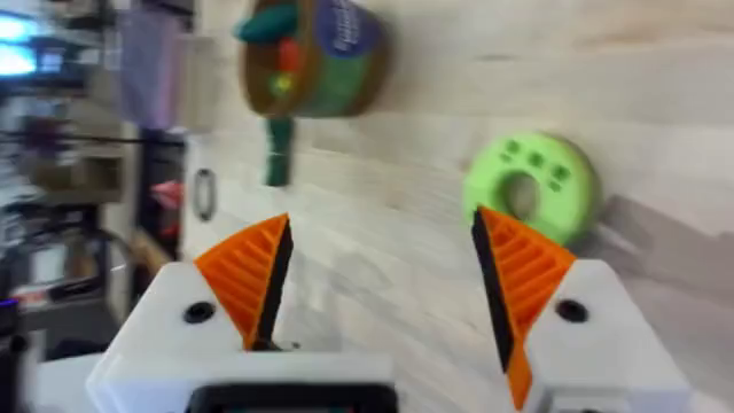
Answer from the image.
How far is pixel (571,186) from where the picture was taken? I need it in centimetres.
25.4 centimeters

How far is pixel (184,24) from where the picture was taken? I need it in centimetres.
79.1 centimeters

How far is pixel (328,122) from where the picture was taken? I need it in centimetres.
50.1 centimeters

